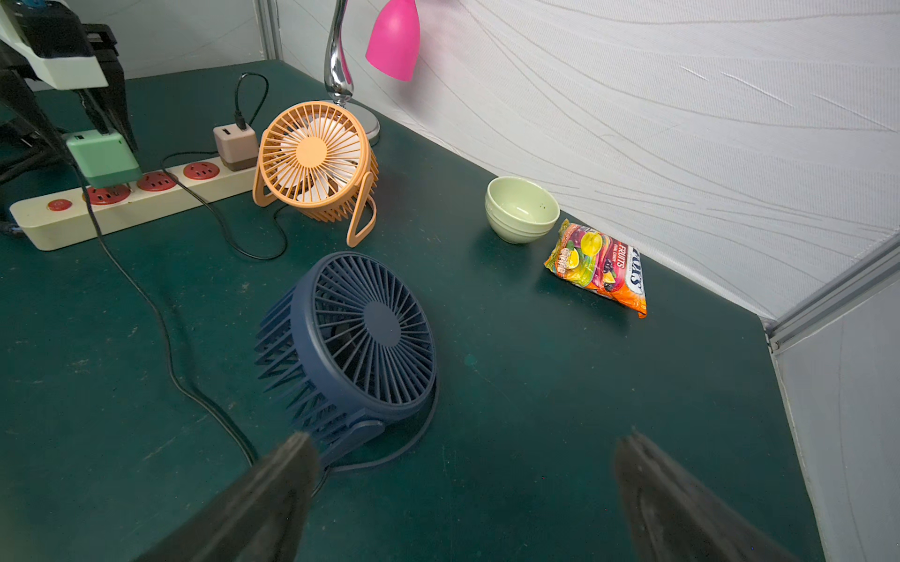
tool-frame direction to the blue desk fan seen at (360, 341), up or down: down
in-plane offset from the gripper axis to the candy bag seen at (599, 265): right 199 millimetres; down 106 millimetres
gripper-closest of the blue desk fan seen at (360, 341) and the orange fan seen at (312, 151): the blue desk fan
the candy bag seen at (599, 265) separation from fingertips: 424 millimetres
